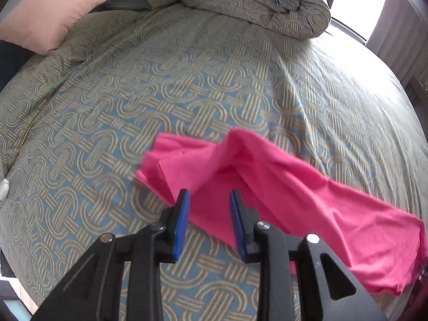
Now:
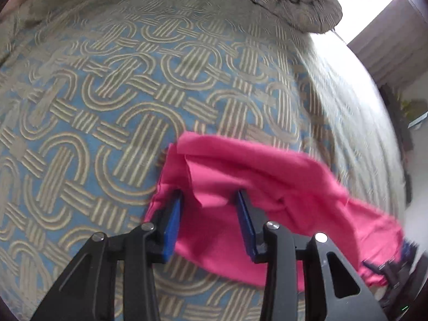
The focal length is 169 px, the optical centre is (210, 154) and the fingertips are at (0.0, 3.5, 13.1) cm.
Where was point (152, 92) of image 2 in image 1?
[154, 106]
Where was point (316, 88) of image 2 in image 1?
[292, 87]
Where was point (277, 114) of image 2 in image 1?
[242, 111]
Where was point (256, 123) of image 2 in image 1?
[221, 118]
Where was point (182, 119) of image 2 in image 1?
[169, 120]
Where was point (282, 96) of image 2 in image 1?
[251, 98]
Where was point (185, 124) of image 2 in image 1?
[171, 123]
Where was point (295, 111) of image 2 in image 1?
[266, 108]
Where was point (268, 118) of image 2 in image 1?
[232, 114]
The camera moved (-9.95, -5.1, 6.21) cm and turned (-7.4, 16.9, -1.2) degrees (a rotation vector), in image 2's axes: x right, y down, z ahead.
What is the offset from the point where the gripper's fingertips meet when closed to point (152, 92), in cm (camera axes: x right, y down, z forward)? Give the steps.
Match in image 1: (154, 106)
Lens distortion: small
With the camera's turn undone = (154, 106) rotated by (7.4, -16.9, 1.2) degrees = (87, 69)
Shift in x = 87 - 152 = -65 px
Pixels from centre = 87 - 210 = -123 px
Depth = (focal length · move right - pixels from centre · move ahead) / shift = (169 · (-9.95) - (-123) · 6.21) / (-65) = (-1681.55 - (-763.83)) / (-65) = -917.72 / (-65) = 14.1 cm
Right of the camera ≈ -5.3 cm
Down from the camera ≈ -5.7 cm
Offset = (right, down, depth) - fingertips = (-5.3, -5.7, 14.1) - (0.0, 3.5, 13.1) = (-5.3, -9.2, 1.0) cm
Between the fingers? no
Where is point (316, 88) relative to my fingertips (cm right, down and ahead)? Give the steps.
Match in image 1: (292, 87)
Lens distortion: too large to triangulate
Estimated depth ≈ 22.5 cm
Right of the camera ≈ 17.8 cm
Down from the camera ≈ -11.0 cm
Offset = (right, down, depth) - fingertips = (17.8, -11.0, 22.5) - (0.0, 3.5, 13.1) = (17.8, -14.5, 9.4) cm
Between the fingers? no
